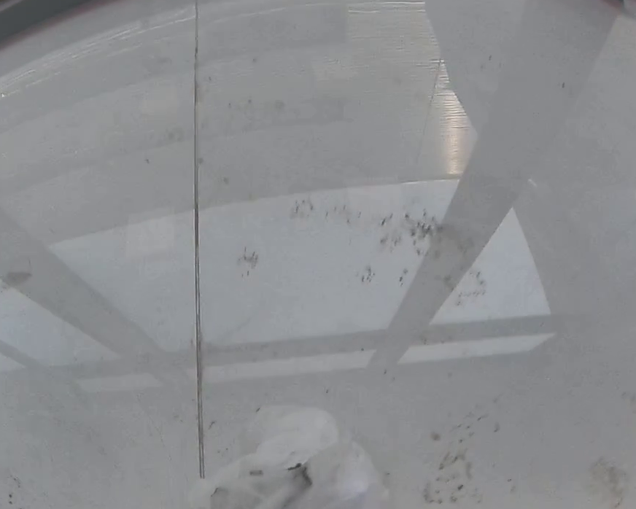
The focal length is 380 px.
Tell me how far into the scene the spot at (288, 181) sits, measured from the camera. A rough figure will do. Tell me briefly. 0.29 metres, roughly.
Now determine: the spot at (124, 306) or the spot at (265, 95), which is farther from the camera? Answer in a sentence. The spot at (265, 95) is the more distant one.
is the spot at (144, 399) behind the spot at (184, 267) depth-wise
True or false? false
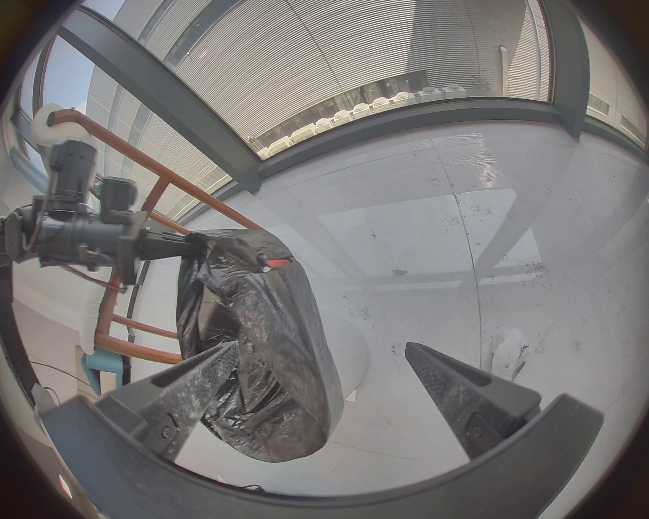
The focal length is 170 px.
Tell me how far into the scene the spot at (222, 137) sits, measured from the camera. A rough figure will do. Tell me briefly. 0.61 metres, roughly.
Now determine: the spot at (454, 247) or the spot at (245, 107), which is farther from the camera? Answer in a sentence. The spot at (245, 107) is the more distant one.
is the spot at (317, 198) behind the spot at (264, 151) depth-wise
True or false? false
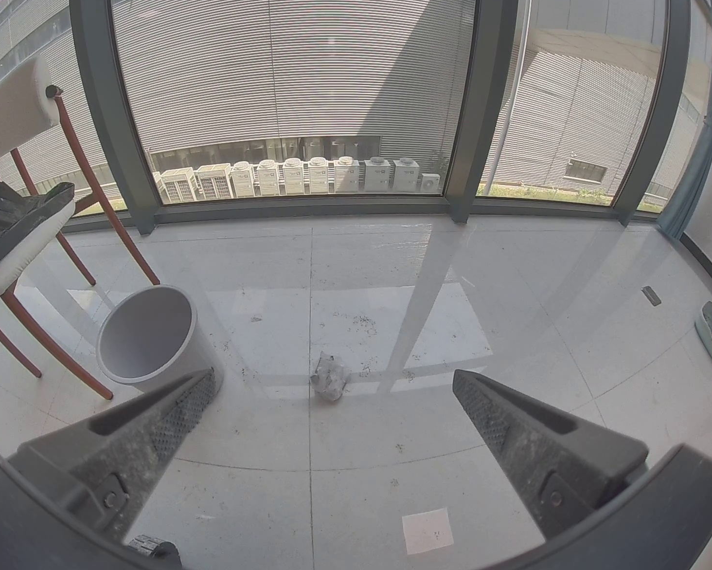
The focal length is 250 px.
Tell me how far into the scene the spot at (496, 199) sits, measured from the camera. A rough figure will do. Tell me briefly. 1.17 metres, roughly.
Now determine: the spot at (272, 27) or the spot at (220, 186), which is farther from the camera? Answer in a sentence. The spot at (220, 186) is the more distant one.
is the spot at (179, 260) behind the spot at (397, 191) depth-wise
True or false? false
